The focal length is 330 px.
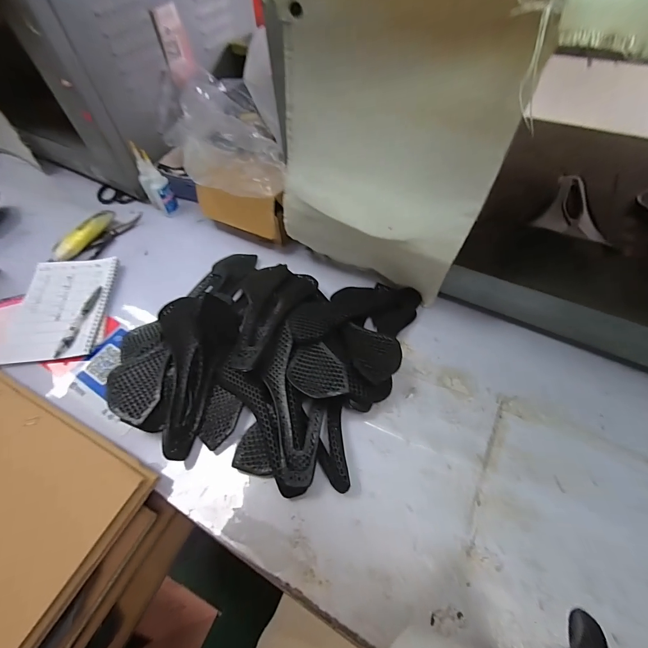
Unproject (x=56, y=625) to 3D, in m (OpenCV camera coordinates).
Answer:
(-0.274, 0.310, 0.340)

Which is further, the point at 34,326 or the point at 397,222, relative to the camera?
the point at 34,326

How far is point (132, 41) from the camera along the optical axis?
0.597m

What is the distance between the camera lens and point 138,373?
0.446 meters

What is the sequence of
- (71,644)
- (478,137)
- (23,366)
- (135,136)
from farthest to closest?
(135,136) > (23,366) > (71,644) > (478,137)

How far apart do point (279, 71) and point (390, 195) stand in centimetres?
20.2

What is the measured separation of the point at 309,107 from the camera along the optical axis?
1.366 feet

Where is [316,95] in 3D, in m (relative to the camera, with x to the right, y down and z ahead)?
(-0.009, -0.280, 0.404)

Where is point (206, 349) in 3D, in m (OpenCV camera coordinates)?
(-0.171, 0.037, 0.479)

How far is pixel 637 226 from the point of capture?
0.515m

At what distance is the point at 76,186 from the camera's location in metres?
0.851

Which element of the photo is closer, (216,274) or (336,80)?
(336,80)

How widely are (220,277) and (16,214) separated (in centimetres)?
58.5

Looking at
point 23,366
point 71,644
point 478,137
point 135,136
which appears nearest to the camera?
point 478,137

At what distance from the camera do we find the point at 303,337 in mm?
463

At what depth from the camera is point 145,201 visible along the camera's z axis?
739mm

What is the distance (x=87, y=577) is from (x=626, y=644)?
21.69 inches

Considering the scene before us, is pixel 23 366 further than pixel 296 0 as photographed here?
Yes

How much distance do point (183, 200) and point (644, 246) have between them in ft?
2.793

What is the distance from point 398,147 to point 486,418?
14.50 inches

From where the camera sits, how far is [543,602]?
341 millimetres

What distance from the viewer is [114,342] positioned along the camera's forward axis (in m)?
0.550

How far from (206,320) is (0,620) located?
40.6 centimetres
